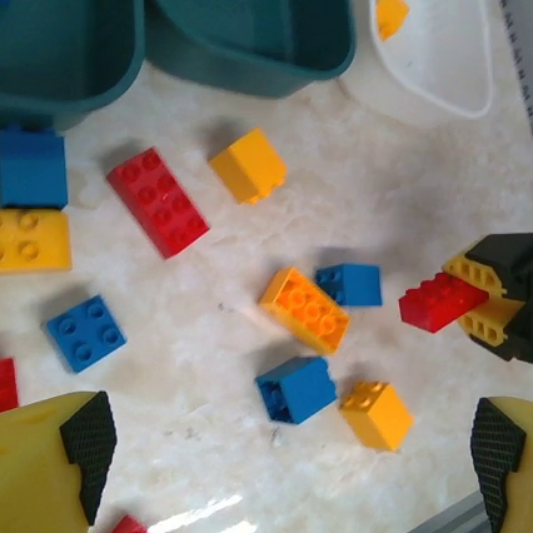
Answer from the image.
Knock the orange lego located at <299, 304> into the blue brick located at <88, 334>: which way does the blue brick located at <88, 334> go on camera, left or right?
left

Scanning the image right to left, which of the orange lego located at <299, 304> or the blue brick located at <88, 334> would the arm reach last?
the blue brick

